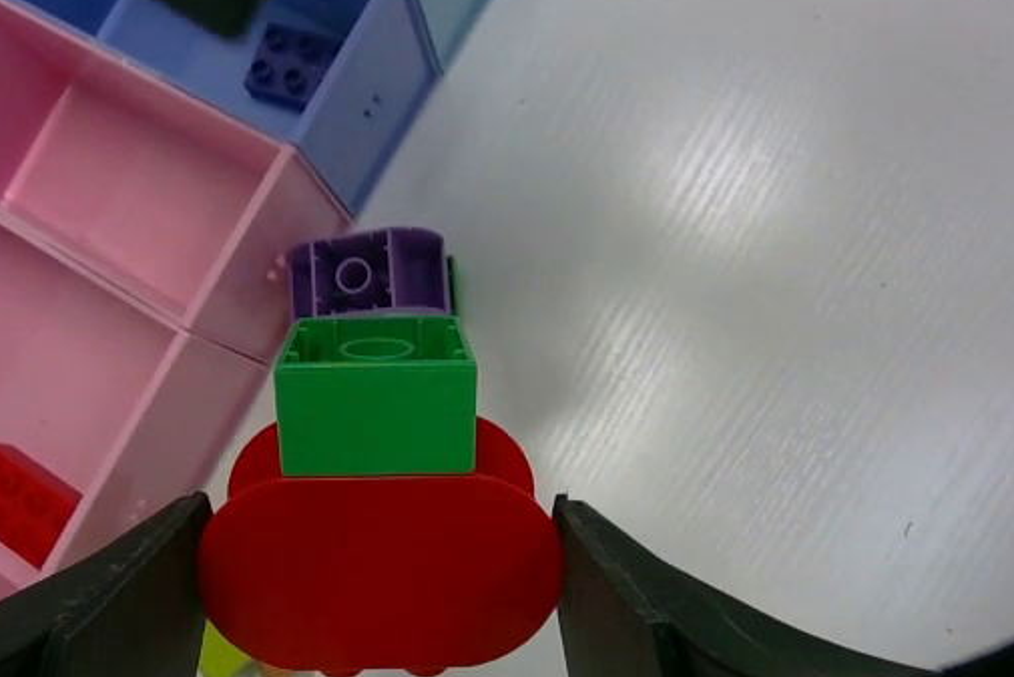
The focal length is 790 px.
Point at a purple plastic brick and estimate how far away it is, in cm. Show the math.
Pixel: (386, 270)
Opposite edges: (292, 284), (446, 267)
Span in the image = √((446 − 292)² + (284 − 267)²) = 155 px
Actual span ≈ 5.9 cm
Depth = focal length × actual span ÷ span in the image = 790 × 5.9 ÷ 155 = 30.1 cm
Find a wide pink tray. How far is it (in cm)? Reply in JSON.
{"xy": [43, 274], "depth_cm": 37.0}
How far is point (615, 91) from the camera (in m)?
0.327
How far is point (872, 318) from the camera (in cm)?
29.7
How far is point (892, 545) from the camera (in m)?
0.287
